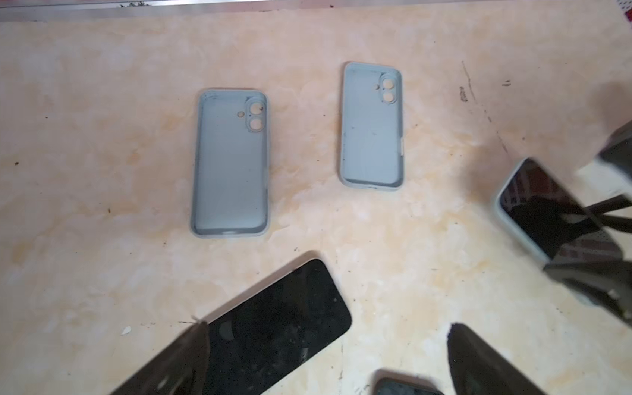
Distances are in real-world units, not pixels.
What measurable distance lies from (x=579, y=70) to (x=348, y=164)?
1.322 feet

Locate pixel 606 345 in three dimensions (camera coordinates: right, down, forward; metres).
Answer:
(0.322, 0.154, 0.262)

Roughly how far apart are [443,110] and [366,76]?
4.24 inches

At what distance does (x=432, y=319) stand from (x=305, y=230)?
15.3cm

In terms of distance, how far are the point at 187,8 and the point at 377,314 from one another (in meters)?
0.404

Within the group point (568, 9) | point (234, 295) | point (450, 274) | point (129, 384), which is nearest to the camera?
point (129, 384)

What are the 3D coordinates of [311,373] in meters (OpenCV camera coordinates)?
(-0.004, 0.149, 0.229)

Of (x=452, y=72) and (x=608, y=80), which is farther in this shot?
(x=608, y=80)

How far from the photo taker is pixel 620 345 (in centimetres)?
26.3

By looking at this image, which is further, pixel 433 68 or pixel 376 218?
pixel 433 68

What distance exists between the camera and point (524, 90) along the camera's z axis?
13.31 inches

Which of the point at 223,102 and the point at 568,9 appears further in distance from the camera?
the point at 568,9

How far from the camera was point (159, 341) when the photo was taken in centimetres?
22.4

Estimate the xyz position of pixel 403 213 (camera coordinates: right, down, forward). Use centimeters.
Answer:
(9.8, 1.7, 27.6)

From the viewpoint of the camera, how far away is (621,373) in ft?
0.841

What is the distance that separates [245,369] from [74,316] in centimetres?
15.0

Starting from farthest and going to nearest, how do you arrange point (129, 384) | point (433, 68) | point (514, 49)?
point (514, 49) > point (433, 68) > point (129, 384)

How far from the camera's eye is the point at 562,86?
13.72 inches

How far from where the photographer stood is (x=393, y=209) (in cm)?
27.6

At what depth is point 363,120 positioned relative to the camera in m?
0.298

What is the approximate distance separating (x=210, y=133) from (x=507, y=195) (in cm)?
30.9

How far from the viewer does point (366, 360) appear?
0.236 meters

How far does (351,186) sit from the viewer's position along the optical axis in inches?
10.77
